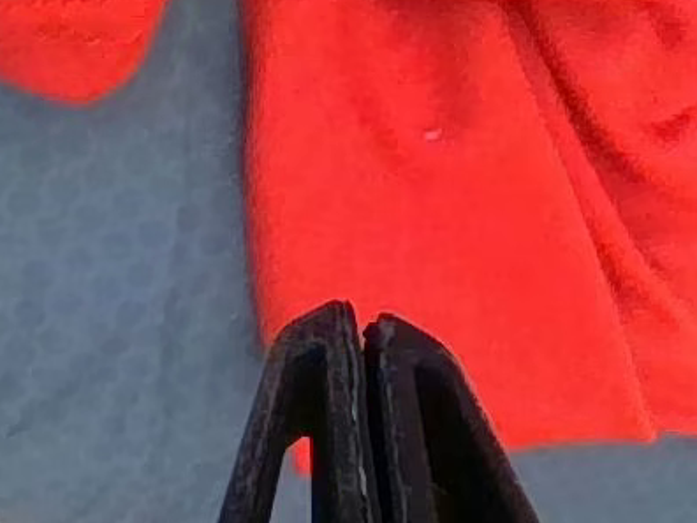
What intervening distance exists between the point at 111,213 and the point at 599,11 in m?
0.101

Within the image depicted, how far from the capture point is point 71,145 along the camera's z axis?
21.7cm

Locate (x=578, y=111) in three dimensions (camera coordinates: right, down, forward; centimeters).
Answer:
(4.5, -2.9, 23.6)

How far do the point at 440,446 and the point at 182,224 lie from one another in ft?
0.435

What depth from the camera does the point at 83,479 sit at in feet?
0.872

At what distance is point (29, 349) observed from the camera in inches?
9.13

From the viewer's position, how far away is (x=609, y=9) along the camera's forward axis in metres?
0.229

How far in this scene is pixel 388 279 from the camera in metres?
0.239

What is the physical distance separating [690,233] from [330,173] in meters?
0.078

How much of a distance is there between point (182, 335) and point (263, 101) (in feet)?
0.174

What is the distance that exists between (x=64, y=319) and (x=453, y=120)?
8.7cm

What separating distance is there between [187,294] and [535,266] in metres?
0.072

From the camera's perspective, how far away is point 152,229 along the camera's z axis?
0.230 metres

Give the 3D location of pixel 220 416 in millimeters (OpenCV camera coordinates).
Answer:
(-29, 35, 257)

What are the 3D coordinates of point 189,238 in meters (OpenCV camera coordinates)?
(-0.033, -0.004, 0.234)

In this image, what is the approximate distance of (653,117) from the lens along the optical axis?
9.27 inches

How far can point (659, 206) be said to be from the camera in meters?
0.246

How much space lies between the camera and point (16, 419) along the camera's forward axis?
0.796ft
